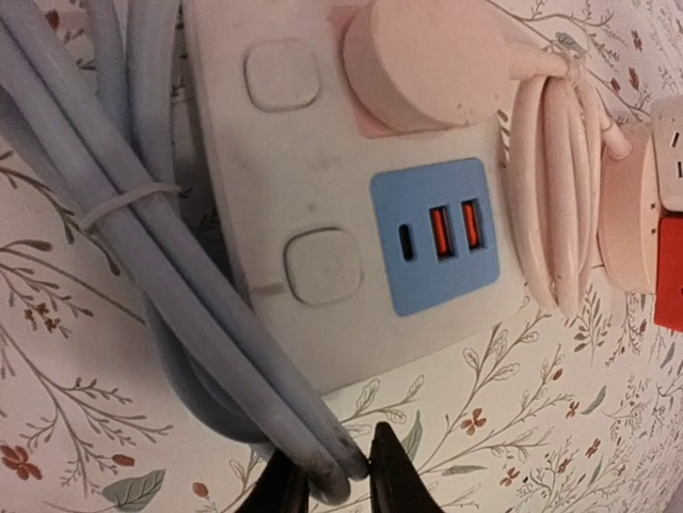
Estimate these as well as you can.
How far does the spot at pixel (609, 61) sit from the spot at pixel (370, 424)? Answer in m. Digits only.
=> 0.235
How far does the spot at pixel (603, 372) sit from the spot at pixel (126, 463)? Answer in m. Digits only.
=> 0.255
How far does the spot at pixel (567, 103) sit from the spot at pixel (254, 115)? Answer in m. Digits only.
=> 0.087
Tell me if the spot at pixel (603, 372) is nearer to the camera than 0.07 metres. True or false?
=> False.
